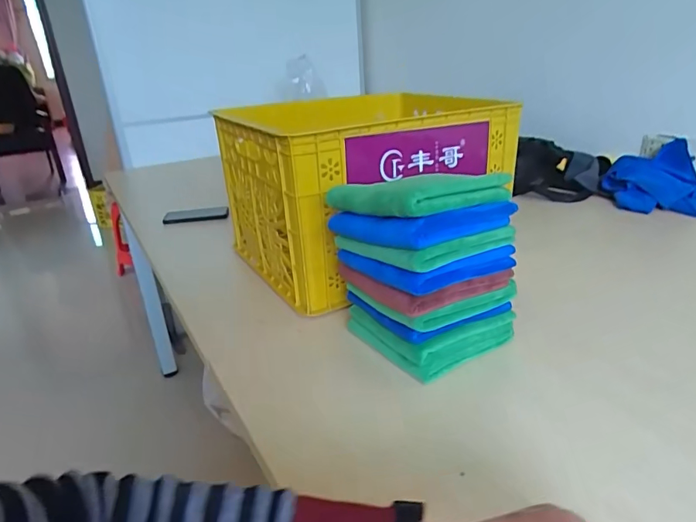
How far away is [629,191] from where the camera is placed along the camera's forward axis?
1245 millimetres

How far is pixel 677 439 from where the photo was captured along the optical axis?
0.485m

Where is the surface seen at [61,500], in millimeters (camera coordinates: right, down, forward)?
(-161, 135, 275)

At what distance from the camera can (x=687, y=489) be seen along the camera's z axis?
43.4 centimetres

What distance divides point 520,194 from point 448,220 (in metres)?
0.961

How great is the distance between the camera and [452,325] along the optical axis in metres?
0.606

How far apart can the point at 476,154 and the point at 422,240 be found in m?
0.383

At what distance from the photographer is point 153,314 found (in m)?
2.235

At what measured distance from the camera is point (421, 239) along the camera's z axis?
0.519 meters

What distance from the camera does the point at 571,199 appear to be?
54.04 inches

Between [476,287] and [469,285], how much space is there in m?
0.015

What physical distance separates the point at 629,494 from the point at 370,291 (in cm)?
35.5

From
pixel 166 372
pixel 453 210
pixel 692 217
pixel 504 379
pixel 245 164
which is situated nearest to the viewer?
pixel 453 210

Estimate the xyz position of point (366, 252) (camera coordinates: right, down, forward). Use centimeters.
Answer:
(2.5, -1.1, 61.2)

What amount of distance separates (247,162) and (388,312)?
0.433m

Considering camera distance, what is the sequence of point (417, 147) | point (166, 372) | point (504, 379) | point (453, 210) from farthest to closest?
point (166, 372) → point (417, 147) → point (504, 379) → point (453, 210)

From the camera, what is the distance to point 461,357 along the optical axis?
0.619 m

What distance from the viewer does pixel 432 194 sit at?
529mm

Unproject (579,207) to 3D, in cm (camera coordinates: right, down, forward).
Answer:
(62.1, -14.3, 126.0)

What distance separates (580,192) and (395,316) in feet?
3.354

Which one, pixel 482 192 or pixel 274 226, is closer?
pixel 482 192

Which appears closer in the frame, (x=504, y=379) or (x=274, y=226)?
(x=504, y=379)

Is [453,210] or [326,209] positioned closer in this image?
[453,210]
